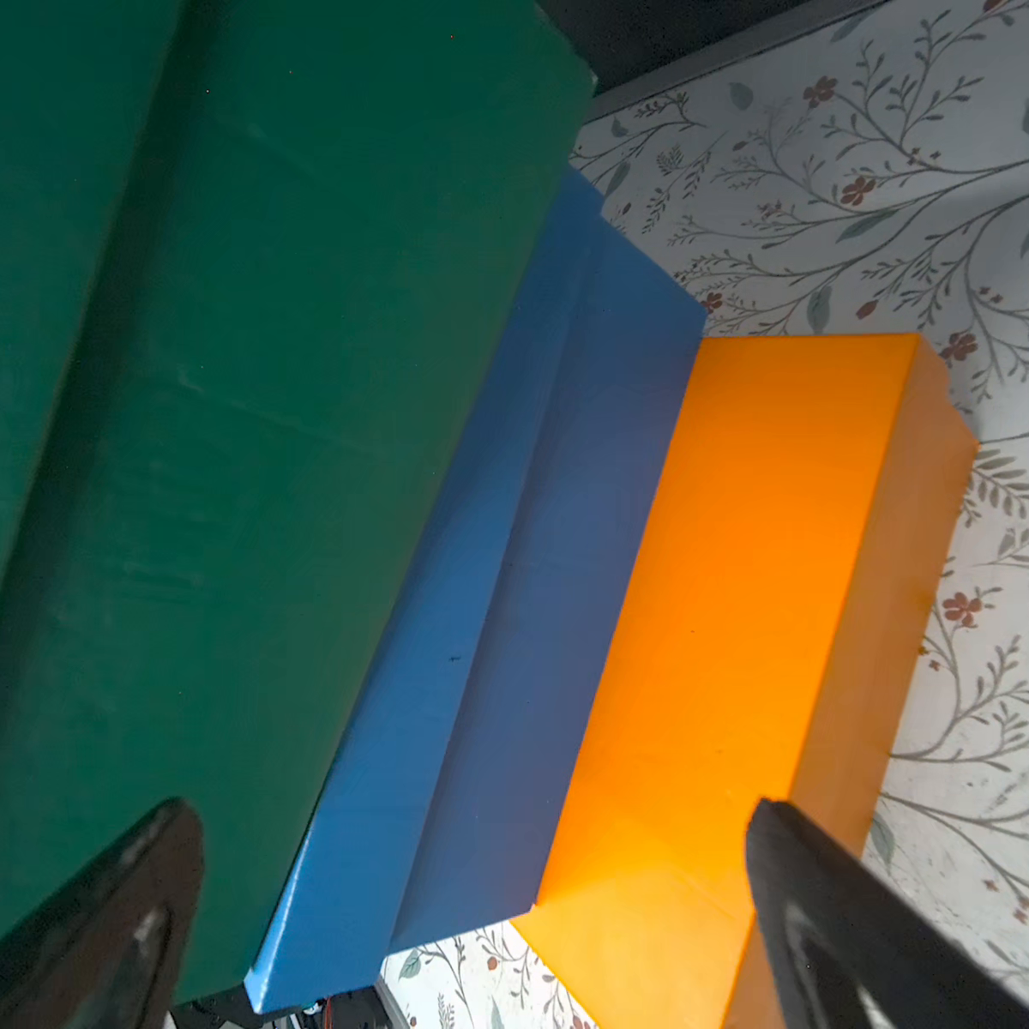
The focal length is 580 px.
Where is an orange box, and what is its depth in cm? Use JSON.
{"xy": [823, 444], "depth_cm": 19.6}
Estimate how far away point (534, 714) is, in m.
0.220
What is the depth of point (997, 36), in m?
0.288
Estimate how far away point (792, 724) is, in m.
0.185
